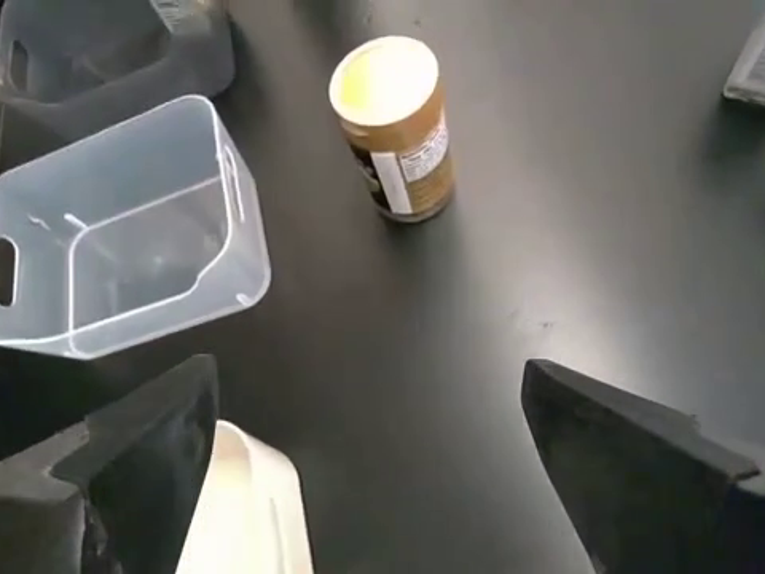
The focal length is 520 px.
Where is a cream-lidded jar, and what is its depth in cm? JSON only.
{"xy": [394, 129], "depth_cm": 27.2}
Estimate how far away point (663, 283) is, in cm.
30.3
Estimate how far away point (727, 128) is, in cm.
32.3
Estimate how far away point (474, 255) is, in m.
0.34
